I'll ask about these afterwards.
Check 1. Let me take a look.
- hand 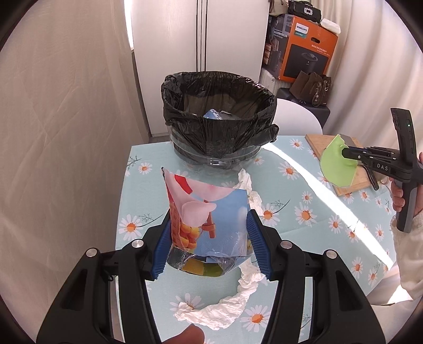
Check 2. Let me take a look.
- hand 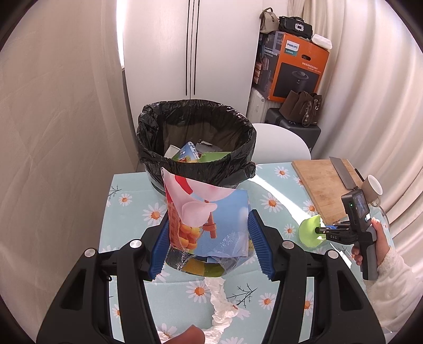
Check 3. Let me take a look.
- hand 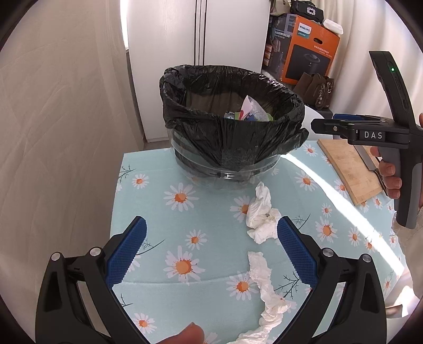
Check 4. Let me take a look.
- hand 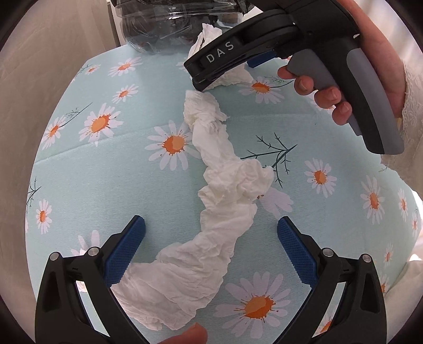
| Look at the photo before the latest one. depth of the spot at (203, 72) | 31.2 centimetres |
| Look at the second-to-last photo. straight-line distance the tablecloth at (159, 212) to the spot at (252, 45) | 124.8 centimetres |
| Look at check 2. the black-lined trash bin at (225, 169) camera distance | 25.3 centimetres |
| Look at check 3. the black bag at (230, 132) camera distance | 18.7 centimetres |
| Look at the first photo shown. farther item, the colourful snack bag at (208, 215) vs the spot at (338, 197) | the spot at (338, 197) |
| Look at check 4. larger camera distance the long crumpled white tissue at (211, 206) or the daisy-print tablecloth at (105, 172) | the daisy-print tablecloth |
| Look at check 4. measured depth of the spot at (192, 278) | 8.3 centimetres |
